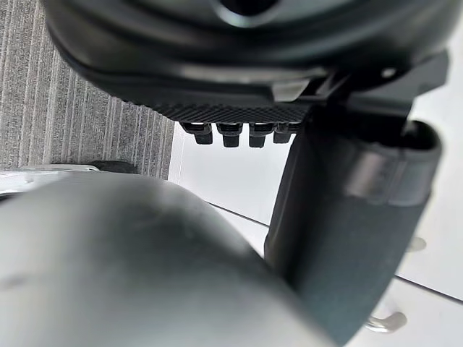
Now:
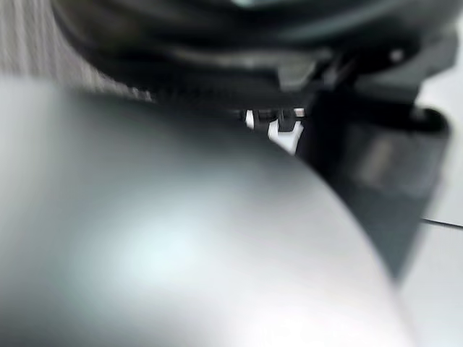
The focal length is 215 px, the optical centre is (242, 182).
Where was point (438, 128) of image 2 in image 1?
on the gripper
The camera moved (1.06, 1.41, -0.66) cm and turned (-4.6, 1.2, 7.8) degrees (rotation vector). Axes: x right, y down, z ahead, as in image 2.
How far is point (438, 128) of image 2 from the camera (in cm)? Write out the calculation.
Match in image 1: it moves with the camera, so can't triangulate
Depth by eye ≈ 4.2 cm
